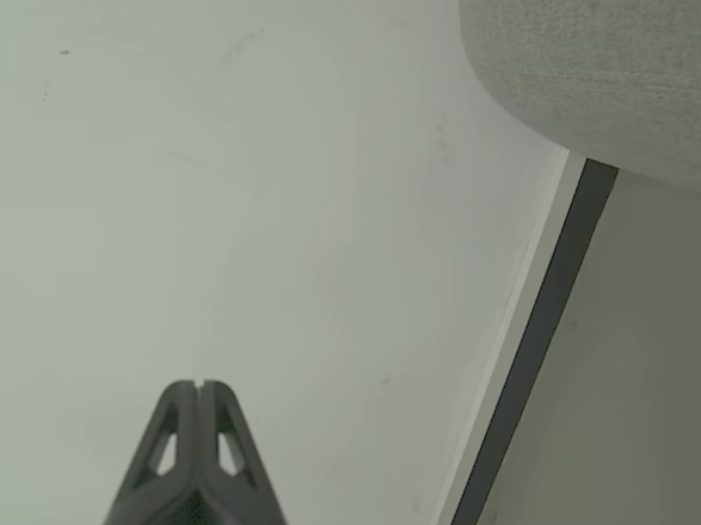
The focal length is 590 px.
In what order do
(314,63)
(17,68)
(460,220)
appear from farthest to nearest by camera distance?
(460,220), (314,63), (17,68)

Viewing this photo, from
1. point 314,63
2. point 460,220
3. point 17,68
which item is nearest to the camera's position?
point 17,68

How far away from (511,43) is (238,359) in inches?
18.37

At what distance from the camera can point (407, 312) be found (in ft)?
2.436

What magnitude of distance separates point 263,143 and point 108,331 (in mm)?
270

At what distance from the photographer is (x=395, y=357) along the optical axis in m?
0.759

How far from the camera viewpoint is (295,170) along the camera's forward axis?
0.643 meters

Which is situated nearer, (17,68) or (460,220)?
(17,68)

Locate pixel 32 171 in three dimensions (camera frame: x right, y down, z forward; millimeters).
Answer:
(-320, -99, 557)

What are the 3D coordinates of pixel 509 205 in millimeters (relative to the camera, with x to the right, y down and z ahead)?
(169, -60, 735)

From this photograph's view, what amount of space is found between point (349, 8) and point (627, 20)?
1.289ft

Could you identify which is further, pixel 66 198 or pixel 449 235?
pixel 449 235

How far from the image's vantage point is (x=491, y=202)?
2.386 feet

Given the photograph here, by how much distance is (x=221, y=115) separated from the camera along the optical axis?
601 millimetres

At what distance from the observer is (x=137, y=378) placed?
66.2cm

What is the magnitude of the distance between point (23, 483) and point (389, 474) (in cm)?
50.4

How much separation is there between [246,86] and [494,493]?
0.650 m

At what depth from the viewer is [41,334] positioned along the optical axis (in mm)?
609

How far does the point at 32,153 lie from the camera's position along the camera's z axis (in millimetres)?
553

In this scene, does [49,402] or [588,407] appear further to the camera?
[588,407]

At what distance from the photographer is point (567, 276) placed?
2.575ft

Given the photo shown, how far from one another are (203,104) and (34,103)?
165mm

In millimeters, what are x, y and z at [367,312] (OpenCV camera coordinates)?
(16, 59, 726)
